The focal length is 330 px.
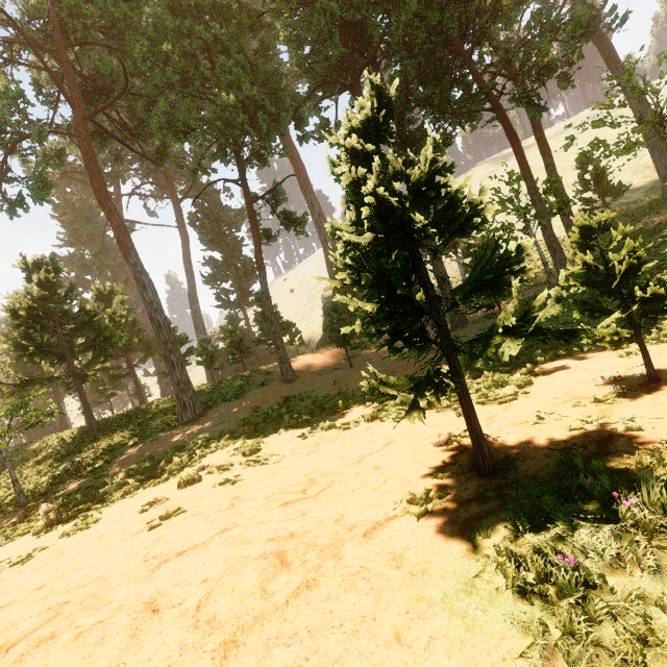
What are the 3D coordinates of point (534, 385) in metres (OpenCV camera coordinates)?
(5.46, 1.40, 9.07)

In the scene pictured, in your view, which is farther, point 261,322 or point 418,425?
point 261,322

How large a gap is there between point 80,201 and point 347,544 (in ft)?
208

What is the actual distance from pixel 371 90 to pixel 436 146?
1.48 m

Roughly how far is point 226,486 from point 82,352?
18342 mm

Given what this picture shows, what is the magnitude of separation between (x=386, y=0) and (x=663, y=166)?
23.5m

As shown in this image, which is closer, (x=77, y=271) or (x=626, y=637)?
(x=626, y=637)

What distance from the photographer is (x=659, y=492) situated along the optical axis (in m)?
3.19

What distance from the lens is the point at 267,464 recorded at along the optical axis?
9.03 metres

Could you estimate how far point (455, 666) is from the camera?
254 centimetres

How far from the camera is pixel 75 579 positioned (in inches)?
201

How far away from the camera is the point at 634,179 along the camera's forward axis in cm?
3394

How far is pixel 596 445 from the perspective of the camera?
502cm

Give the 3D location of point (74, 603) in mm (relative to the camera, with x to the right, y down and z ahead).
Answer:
(-3413, 3564, 4395)

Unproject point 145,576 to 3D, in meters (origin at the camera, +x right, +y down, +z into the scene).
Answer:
(-2.57, 3.33, 4.56)

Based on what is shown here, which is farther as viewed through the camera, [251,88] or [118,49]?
[118,49]

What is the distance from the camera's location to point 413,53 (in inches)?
700

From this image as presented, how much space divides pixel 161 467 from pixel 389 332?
33.1ft

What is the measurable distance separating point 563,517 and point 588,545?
0.45 m

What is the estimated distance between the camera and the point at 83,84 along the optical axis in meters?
18.6

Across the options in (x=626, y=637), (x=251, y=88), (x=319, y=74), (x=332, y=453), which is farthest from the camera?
(x=319, y=74)

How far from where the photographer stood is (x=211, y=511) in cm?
630

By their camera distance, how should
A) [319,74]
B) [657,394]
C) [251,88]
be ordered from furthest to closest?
[319,74] → [251,88] → [657,394]
